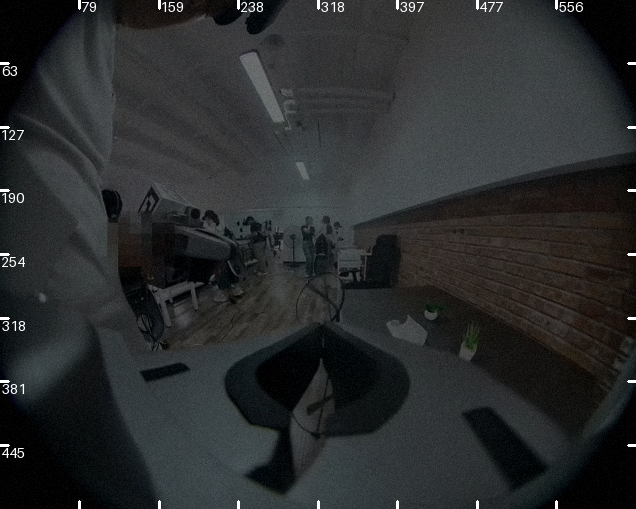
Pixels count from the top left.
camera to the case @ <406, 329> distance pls 0.5m
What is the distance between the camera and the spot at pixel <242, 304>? 2.3m
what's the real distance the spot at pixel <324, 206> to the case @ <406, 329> 4.8m
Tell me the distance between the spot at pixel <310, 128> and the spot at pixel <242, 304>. 3.2m
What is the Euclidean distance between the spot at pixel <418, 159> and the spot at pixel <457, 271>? 1.0m
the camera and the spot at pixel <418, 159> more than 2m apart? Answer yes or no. No
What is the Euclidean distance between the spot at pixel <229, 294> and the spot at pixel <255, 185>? 4.0m
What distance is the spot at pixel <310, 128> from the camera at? 2.1m
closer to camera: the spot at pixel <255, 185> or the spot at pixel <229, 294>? The spot at pixel <229, 294>
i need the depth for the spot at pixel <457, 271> 0.8m
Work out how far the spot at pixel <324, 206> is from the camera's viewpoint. 4.9m
